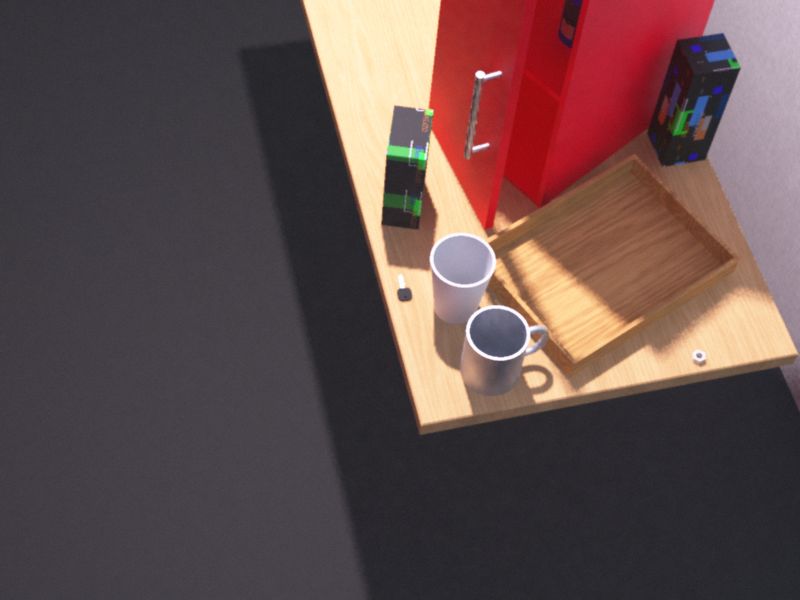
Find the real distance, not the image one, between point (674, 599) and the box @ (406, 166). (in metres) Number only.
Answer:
1.07
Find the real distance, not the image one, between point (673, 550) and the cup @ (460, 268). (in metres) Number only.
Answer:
0.91
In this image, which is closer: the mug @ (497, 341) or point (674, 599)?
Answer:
mug @ (497, 341)
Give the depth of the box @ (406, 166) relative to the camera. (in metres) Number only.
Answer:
1.86
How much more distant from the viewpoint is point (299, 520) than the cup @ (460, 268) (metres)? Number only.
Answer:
0.62
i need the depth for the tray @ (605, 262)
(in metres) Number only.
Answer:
1.96
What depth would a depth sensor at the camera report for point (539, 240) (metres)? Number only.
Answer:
1.98
